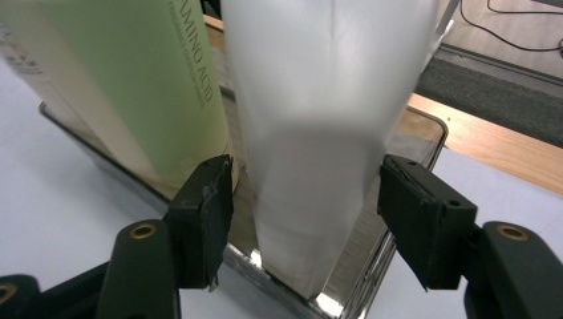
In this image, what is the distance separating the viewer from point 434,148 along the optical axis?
0.194 m

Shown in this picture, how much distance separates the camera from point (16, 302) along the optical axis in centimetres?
5.2

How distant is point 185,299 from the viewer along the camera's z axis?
0.208 m

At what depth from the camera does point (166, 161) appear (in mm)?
167

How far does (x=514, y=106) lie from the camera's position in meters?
1.159

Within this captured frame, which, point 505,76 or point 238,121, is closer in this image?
point 238,121

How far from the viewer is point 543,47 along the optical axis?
1.370 meters

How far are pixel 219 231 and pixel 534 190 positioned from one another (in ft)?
0.968

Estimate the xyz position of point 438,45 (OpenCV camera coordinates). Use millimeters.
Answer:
(760, -545, 1380)

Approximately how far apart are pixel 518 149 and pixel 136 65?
35.9 cm

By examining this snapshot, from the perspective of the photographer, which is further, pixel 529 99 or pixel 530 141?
pixel 529 99

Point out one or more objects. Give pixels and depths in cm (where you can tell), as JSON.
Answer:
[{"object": "green bottle", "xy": [152, 80], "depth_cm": 12.6}, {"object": "white bottle", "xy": [319, 100]}]

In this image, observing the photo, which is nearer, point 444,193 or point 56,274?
point 444,193

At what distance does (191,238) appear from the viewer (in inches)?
2.82

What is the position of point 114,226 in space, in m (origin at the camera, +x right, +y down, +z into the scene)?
(-0.139, 0.056, 0.240)

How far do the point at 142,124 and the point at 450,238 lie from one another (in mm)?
136

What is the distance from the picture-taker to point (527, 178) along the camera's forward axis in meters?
0.280

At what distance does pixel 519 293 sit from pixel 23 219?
12.89 inches
